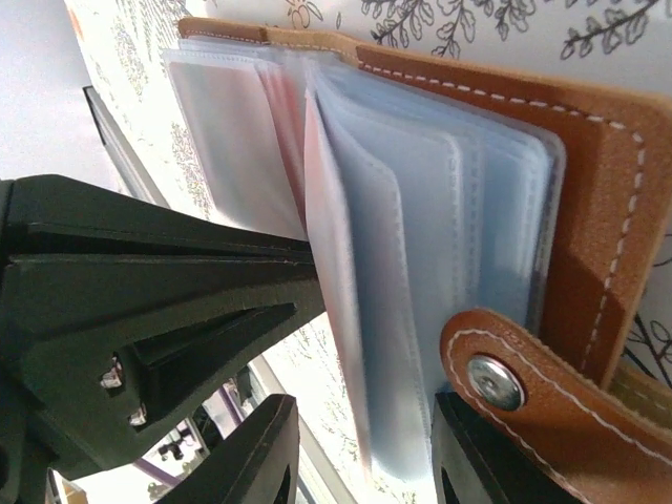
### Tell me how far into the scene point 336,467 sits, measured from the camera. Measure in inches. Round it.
about 10 inches

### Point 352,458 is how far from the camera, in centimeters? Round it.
about 22 centimeters

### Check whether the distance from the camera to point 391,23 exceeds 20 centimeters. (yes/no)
no

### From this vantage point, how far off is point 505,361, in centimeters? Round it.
about 7 centimeters

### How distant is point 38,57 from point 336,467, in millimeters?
about 520 millimeters

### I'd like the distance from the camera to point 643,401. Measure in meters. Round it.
about 0.06 meters

